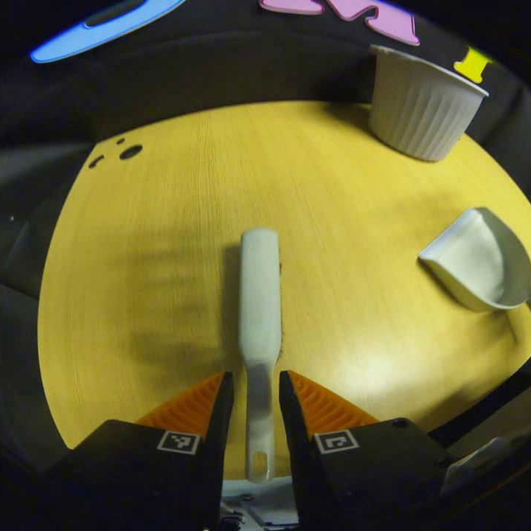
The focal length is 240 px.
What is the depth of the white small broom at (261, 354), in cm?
17.2
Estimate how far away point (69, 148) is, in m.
0.344
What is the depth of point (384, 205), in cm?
27.2
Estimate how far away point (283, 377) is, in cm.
13.3
